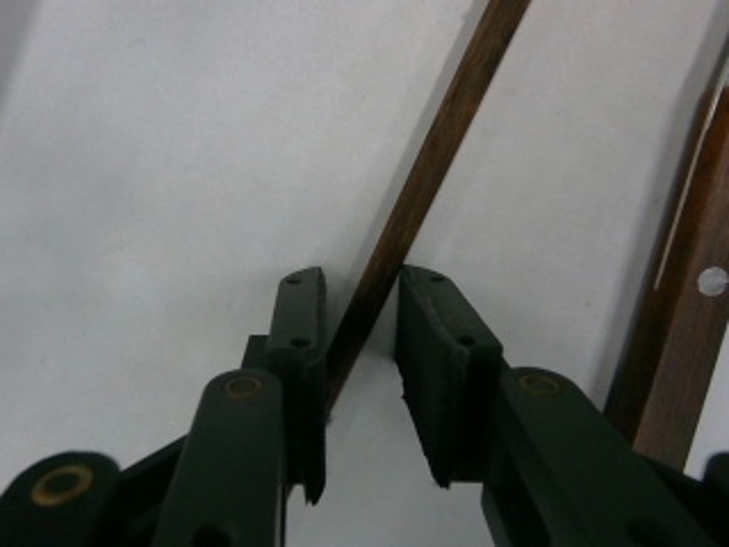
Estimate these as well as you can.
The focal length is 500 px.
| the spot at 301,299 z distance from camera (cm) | 8.2 |
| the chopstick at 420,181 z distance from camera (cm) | 10.5 |
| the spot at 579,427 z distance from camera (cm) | 6.4 |
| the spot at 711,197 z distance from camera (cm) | 10.2 |
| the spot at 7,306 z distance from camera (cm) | 10.3 |
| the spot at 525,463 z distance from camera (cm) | 6.2 |
